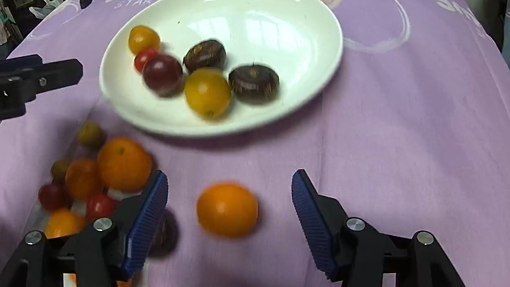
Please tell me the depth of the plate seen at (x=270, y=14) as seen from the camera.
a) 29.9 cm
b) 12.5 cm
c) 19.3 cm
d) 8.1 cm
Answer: a) 29.9 cm
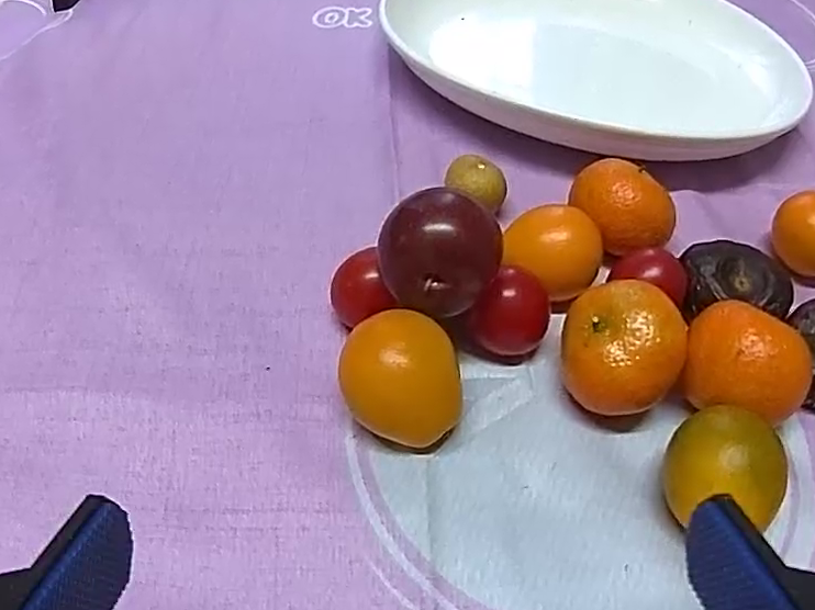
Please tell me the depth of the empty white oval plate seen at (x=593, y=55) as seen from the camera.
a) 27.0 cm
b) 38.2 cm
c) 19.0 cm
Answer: b) 38.2 cm
